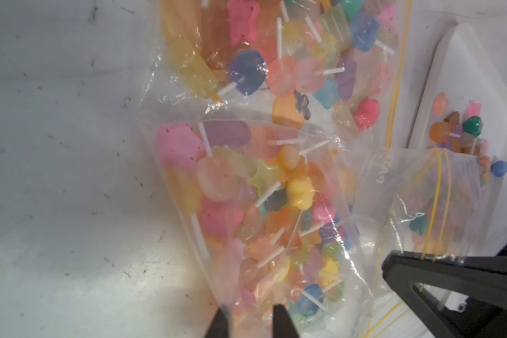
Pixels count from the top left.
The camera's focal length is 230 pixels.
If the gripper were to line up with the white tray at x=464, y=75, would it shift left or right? right
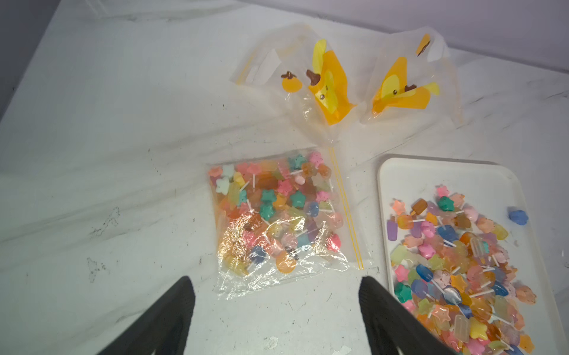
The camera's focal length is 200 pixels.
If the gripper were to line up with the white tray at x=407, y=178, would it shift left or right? right
